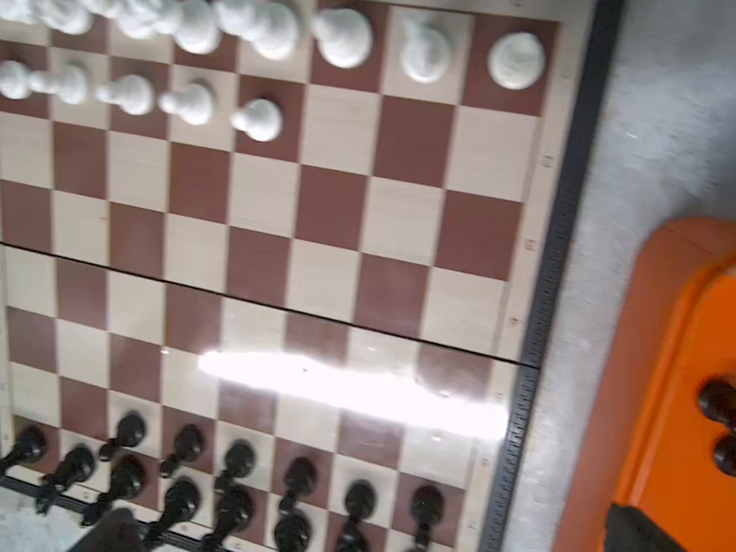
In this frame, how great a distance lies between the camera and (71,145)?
9.15 inches

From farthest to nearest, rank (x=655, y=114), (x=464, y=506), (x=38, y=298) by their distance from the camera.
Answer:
(x=38, y=298), (x=464, y=506), (x=655, y=114)

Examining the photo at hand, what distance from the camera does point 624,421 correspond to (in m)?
0.18

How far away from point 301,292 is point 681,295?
145mm

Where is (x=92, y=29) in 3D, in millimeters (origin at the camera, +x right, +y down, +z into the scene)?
(-122, -103, 216)

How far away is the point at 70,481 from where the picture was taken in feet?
0.87

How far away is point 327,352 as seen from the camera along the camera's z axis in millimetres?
230

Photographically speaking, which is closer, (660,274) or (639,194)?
(660,274)

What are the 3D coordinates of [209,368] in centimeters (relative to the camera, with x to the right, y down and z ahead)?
(-7.7, 4.2, 24.6)

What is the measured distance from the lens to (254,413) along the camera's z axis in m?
0.25

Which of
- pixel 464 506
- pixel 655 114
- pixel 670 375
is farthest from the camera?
pixel 464 506

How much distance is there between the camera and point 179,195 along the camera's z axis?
226 mm

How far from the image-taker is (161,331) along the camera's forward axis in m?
0.25

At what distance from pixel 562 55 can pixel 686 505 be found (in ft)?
0.62

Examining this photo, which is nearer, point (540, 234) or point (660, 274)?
point (660, 274)

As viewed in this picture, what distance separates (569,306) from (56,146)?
24.6 cm

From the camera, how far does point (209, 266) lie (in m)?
0.23

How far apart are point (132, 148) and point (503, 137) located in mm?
164

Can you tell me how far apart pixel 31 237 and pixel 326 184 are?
15.9 cm

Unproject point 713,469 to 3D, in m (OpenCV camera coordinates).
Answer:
(0.148, 0.077, 0.217)

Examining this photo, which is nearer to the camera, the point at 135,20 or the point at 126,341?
the point at 135,20

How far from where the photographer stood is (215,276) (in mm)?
233

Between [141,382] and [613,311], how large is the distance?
0.23 meters
